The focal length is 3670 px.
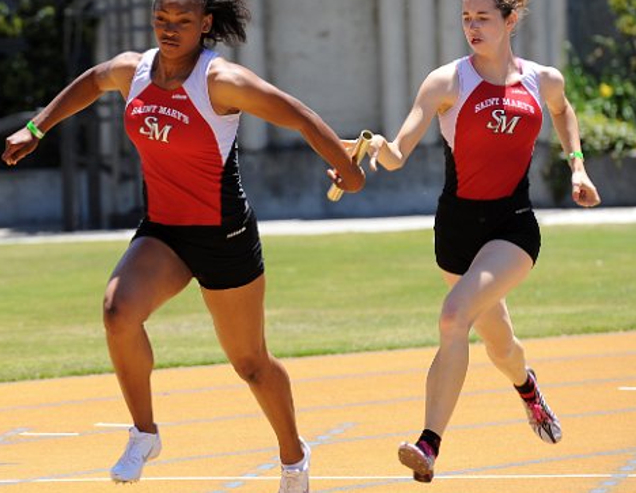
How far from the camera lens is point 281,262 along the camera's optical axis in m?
41.9

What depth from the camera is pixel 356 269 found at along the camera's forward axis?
1574 inches

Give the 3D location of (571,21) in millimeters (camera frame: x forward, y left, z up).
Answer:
(66384, -4582, 4079)

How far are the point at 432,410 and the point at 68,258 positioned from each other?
2927 cm

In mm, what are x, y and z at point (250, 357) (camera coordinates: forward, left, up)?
(14950, 274, -453)

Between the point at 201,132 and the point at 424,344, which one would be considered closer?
the point at 201,132

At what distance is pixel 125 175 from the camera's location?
2354 inches

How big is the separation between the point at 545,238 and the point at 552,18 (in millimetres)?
15890

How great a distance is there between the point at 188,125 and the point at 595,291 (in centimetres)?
2007

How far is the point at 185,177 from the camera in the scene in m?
14.8

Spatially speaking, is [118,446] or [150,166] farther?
[118,446]

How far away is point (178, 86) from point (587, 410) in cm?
627

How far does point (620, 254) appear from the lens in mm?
41250

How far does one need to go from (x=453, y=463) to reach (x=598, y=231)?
30250 mm

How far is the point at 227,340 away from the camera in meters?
15.0

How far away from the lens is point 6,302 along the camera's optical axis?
3553 cm

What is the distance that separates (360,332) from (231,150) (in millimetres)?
14452

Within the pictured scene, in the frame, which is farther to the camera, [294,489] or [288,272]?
[288,272]

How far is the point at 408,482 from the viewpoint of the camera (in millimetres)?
16375

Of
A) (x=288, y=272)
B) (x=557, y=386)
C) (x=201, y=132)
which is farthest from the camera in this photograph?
(x=288, y=272)

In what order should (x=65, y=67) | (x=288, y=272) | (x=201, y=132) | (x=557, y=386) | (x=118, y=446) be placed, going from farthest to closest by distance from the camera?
1. (x=65, y=67)
2. (x=288, y=272)
3. (x=557, y=386)
4. (x=118, y=446)
5. (x=201, y=132)

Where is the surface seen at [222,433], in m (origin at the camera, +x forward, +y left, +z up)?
(19.45, 0.51, -0.99)

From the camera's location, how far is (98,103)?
58.4 m
